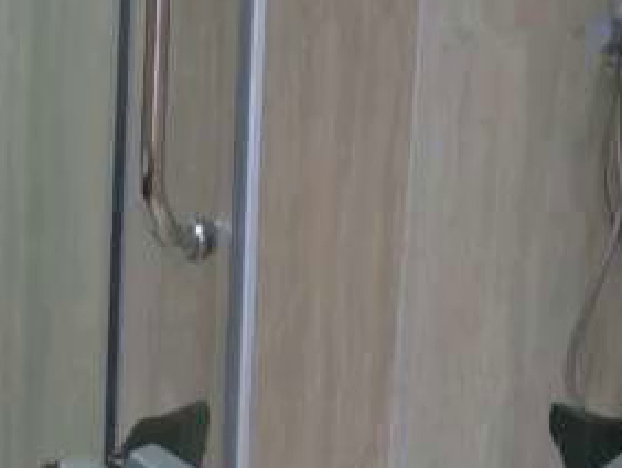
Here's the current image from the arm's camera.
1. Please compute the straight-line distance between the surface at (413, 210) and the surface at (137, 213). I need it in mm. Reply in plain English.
Straight-line distance, the surface at (413, 210) to the surface at (137, 213): 897 mm.
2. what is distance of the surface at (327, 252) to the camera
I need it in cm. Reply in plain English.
The range from the camera to the surface at (327, 252) is 118.0 cm.
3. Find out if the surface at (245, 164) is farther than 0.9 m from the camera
no
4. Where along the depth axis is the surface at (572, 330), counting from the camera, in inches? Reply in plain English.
In camera coordinates, the surface at (572, 330) has a depth of 43.2 in.
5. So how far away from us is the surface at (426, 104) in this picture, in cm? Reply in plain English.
Relative to the camera, the surface at (426, 104) sits at a depth of 126.2 cm.
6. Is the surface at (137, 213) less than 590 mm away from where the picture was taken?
yes
